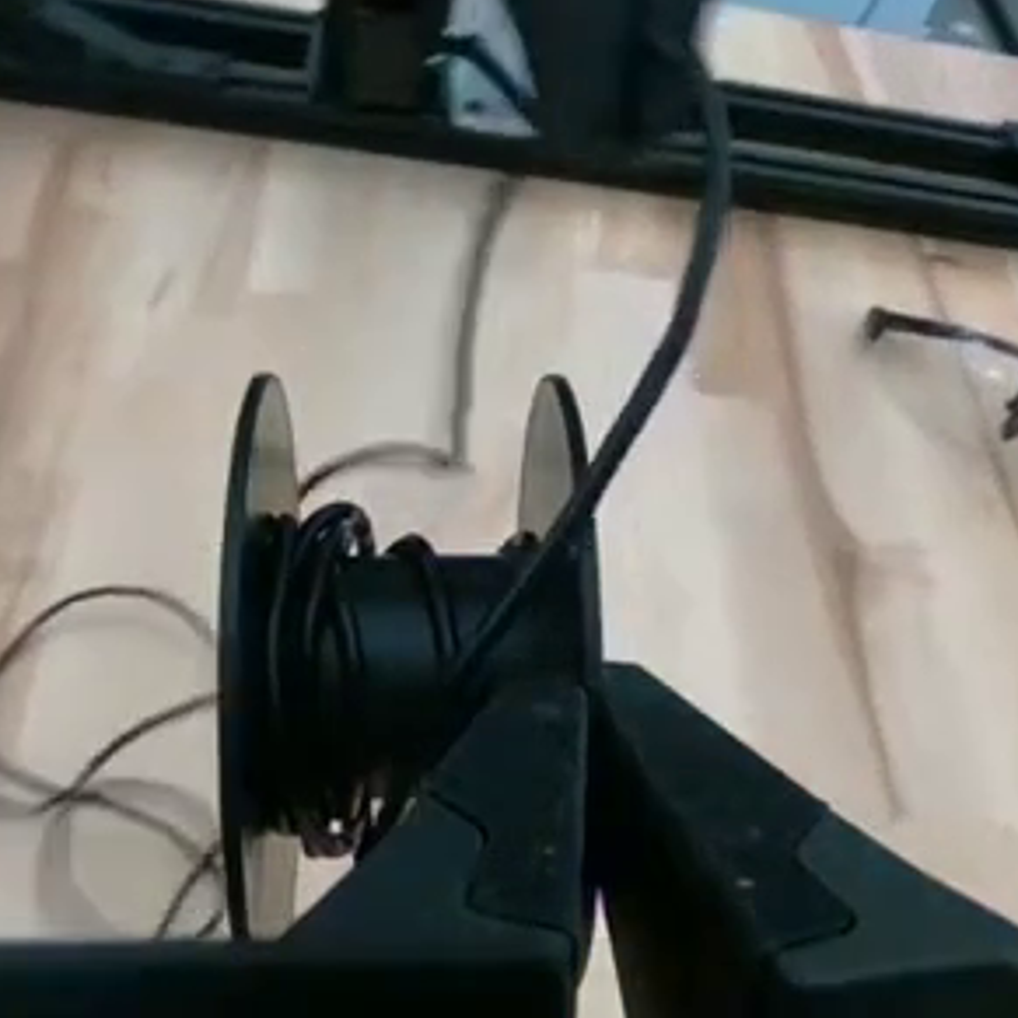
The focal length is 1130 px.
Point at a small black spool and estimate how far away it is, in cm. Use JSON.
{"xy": [348, 620], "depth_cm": 12.4}
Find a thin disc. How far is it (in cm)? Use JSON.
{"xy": [253, 505], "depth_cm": 12.4}
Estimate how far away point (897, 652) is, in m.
0.397
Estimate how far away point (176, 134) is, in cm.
48.8
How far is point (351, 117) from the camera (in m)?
0.494
